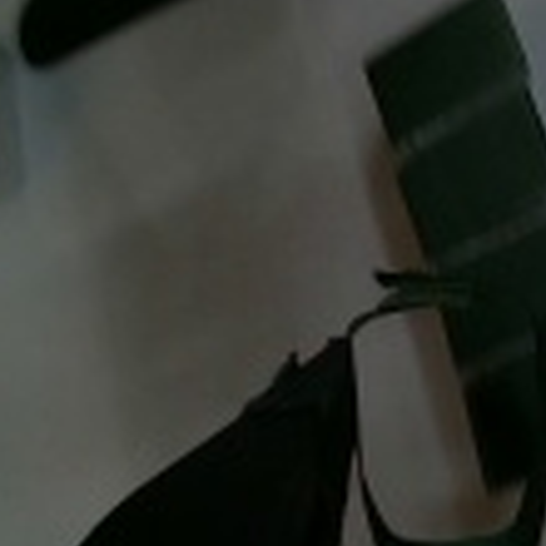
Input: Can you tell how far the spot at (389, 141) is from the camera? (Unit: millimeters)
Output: About 190 millimeters
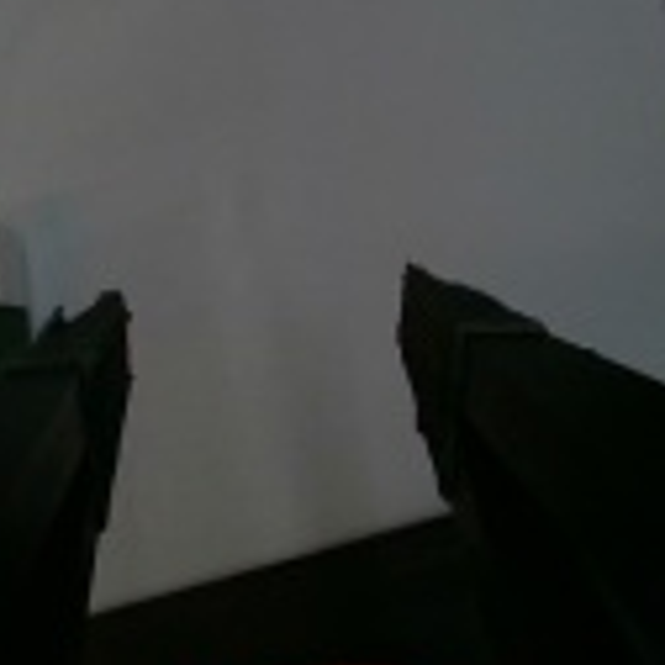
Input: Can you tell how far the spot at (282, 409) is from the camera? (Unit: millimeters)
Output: About 260 millimeters
